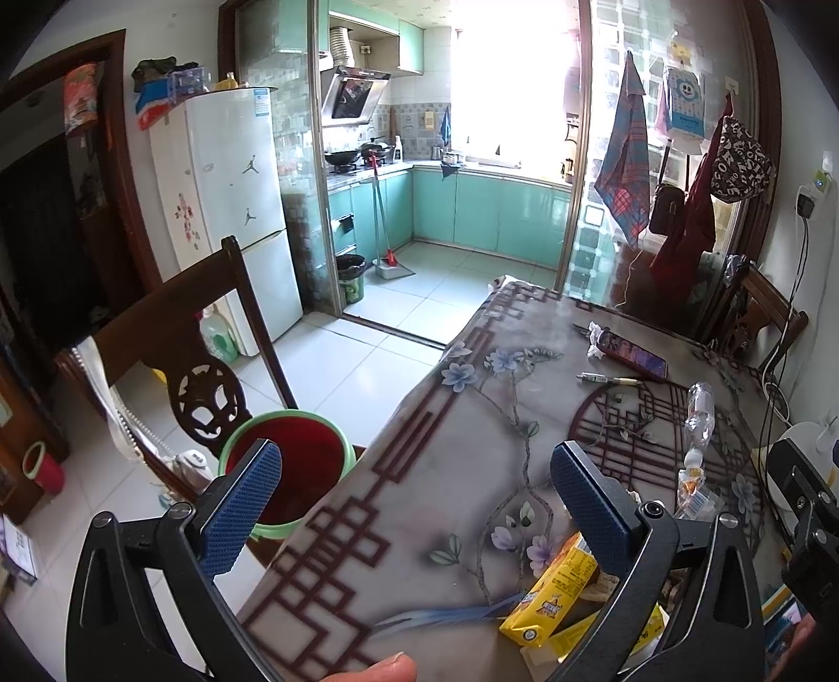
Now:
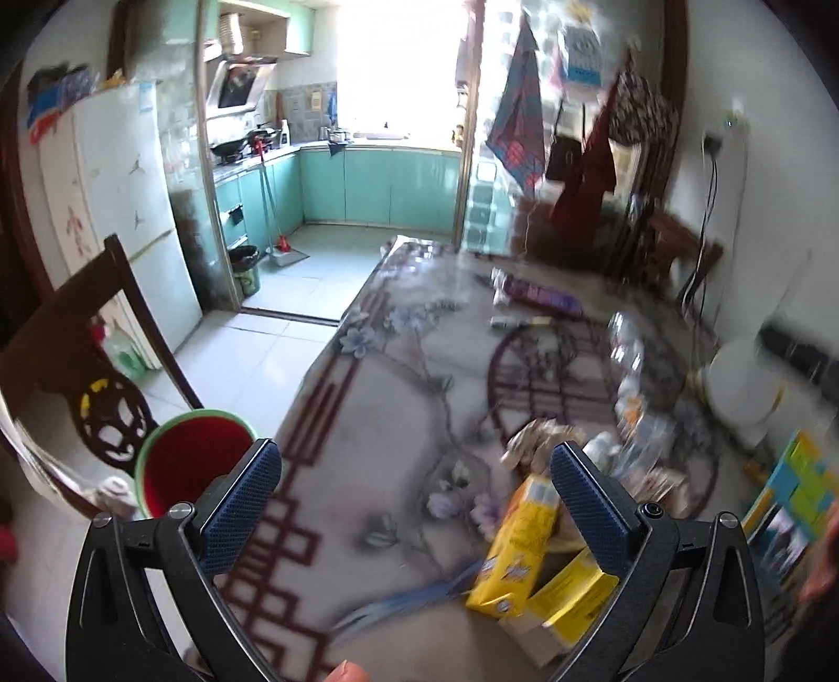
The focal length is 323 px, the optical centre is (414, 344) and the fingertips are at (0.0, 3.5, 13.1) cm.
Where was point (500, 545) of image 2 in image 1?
[543, 583]
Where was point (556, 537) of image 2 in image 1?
[592, 586]
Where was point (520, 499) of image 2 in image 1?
[571, 546]
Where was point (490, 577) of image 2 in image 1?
[526, 608]
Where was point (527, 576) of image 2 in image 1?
[557, 613]
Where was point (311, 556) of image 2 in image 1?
[377, 560]
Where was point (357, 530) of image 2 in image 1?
[424, 545]
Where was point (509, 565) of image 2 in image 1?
[546, 601]
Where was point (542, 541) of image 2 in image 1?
[579, 586]
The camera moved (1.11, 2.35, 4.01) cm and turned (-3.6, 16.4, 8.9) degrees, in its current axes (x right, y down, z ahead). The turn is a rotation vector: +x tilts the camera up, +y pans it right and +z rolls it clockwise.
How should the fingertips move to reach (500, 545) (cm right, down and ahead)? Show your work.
Match in image 1: (543, 583)
Lens distortion: too large to triangulate
Depth by eye ≈ 23.2 cm
Right of the camera ≈ 7.5 cm
Down from the camera ≈ 17.4 cm
From the fingertips = (right, down, depth) - fingertips = (7.5, 17.4, 23.2) - (0.0, 3.5, 13.1) = (7.5, 13.9, 10.1) cm
Between the fingers? no
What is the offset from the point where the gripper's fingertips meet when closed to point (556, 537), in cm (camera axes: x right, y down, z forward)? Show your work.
Match in image 1: (592, 586)
Lens distortion: too large to triangulate
Depth by eye ≈ 25.7 cm
Right of the camera ≈ 14.2 cm
Down from the camera ≈ 19.2 cm
From the fingertips = (right, down, depth) - fingertips = (14.2, 19.2, 25.7) - (0.0, 3.5, 13.1) = (14.2, 15.7, 12.6) cm
Between the fingers? no
